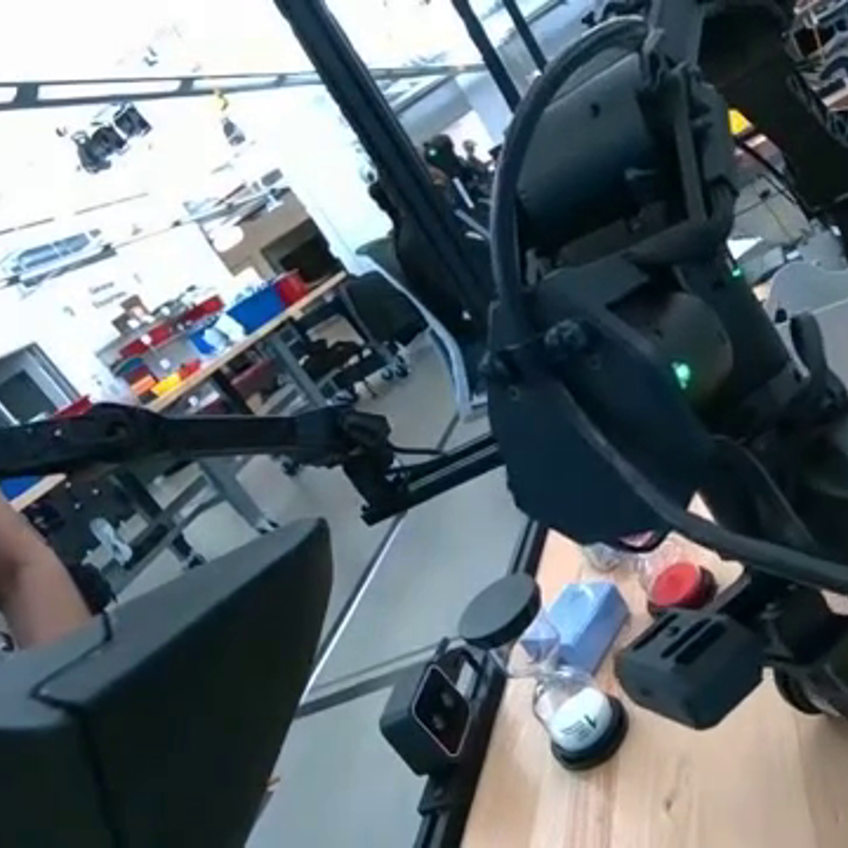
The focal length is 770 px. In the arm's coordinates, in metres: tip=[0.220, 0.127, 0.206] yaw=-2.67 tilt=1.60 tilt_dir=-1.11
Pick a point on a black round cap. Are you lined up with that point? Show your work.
Black round cap: pixel (500, 613)
Where the gripper would land if lowered vertically: below the picture
Error right in the picture: about -0.110 m
Error up in the picture: about 0.233 m
Picture right, in the arm's axes = (cos(yaw), sin(yaw)) = (cos(-2.67), sin(-2.67)) = (-0.891, -0.454)
Picture up, in the arm's axes = (-sin(yaw), cos(yaw)) = (0.454, -0.891)
Move = error right * picture right + error up * picture up = -0.110 * (-0.891, -0.454) + 0.233 * (0.454, -0.891) = (0.204, -0.158) m
New position = tip + move = (0.220, 0.127) + (0.204, -0.158) = (0.424, -0.031) m
Length of the move = sqrt(0.204^2 + (-0.158)^2) = 0.258 m
Lined up (within 0.02 m)? 0.258 >= 0.02, so no
